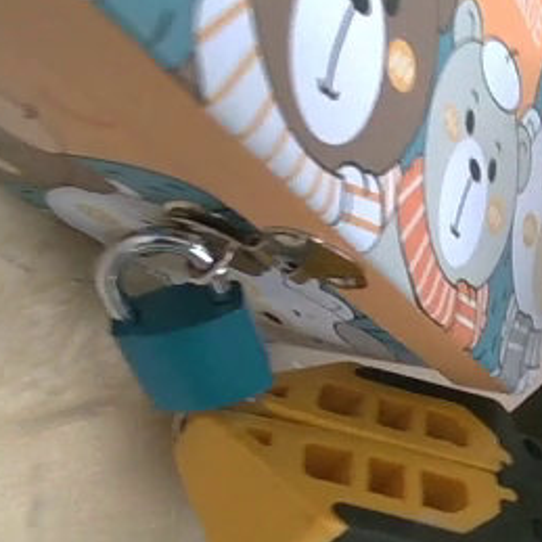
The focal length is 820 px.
[request] Compared with the padlock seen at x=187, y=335, is the box seen at x=321, y=21 further right or left in the photo?
[reply] right
[request] in the photo, does the box seen at x=321, y=21 have to go down or up to get to the padlock?
[reply] down
[request] I'm curious, is the padlock narrower than 0.044m?
[reply] yes
